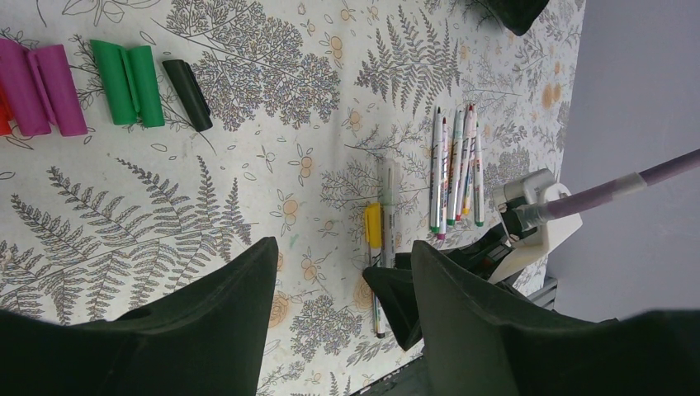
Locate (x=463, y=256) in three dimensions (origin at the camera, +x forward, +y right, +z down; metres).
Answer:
(0.258, 0.081, 0.040)

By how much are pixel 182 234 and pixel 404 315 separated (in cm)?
17.7

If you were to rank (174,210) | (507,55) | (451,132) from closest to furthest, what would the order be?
(174,210)
(451,132)
(507,55)

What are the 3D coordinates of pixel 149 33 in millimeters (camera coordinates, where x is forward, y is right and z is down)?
(192, -111, -92)

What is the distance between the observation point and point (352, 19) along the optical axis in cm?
28.2

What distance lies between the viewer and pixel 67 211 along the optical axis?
180mm

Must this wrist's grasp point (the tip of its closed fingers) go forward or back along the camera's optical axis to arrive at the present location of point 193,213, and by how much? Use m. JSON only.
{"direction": "forward", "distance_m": 0.074}

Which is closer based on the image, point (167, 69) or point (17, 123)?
point (17, 123)

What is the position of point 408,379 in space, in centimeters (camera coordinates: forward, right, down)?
(41.5, 6.6, 20.9)

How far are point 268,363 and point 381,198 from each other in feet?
0.56

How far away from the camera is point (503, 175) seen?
1.636 feet

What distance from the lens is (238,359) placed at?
0.314 ft

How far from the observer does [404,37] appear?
32.4 cm

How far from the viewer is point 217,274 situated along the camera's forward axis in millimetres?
102

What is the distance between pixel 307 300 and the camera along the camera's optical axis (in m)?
0.30

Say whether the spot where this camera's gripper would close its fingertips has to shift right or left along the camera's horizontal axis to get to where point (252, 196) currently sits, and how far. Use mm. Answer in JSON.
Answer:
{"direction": "left", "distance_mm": 68}

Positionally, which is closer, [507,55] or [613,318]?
[507,55]

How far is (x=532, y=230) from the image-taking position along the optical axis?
7.97 inches

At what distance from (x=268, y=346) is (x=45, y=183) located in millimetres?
183

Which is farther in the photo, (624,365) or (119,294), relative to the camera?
(119,294)

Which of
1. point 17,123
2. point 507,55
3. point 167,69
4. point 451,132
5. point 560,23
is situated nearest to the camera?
point 17,123

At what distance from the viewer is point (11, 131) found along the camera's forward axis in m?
0.16

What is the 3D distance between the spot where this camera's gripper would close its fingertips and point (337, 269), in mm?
170

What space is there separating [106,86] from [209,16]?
0.240ft

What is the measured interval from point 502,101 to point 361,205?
27.4cm

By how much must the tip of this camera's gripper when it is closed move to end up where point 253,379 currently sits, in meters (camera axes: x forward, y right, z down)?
(-0.038, -0.029, 0.038)

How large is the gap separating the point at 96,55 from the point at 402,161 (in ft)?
0.82
